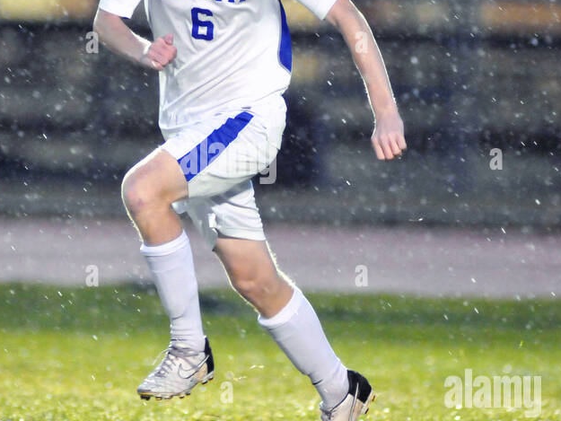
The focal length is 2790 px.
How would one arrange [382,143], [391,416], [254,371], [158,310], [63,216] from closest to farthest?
[382,143] < [391,416] < [254,371] < [158,310] < [63,216]

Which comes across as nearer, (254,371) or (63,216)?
(254,371)

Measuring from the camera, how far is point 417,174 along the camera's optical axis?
27.0 m

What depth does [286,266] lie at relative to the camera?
20.7 metres

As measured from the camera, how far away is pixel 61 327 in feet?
52.6

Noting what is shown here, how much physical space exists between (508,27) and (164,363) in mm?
20899

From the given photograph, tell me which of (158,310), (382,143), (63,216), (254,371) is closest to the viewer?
(382,143)

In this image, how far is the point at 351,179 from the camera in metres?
27.2

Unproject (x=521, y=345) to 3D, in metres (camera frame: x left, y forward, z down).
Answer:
(-1.35, 15.68, 0.75)

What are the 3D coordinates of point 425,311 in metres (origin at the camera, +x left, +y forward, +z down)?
(-0.92, 17.65, 0.64)

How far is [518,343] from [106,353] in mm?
2644

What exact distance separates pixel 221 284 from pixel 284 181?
23.8 ft

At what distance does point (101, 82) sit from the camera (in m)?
27.3

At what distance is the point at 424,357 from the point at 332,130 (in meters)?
12.8

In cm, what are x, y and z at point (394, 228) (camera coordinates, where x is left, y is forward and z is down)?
(-103, 2537, 16)

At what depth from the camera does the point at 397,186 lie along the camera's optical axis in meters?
26.9

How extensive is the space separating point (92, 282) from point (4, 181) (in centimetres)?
732

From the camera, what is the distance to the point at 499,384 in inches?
502

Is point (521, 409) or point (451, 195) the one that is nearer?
point (521, 409)

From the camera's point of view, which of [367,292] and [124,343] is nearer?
[124,343]

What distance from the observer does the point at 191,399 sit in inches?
475

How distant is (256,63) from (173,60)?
28cm

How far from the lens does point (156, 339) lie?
15.3 meters
